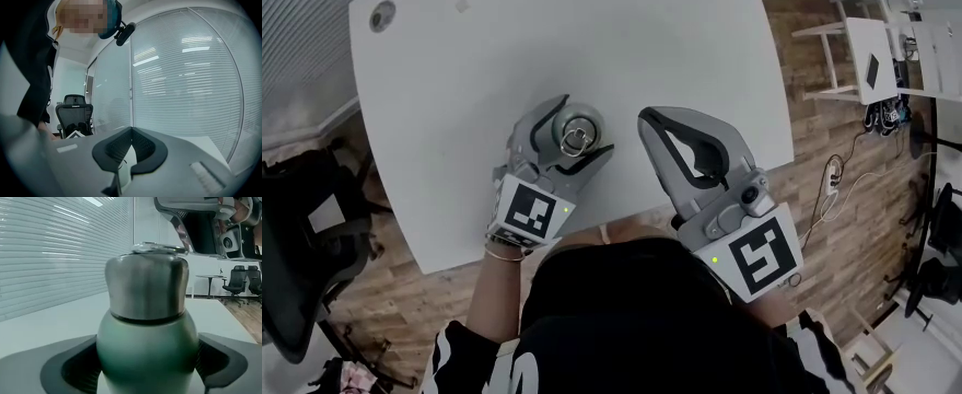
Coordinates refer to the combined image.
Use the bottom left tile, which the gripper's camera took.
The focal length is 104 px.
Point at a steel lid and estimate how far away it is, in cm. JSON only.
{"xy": [148, 285], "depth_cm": 8.4}
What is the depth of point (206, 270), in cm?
285.4
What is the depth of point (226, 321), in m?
0.243
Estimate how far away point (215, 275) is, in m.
2.808
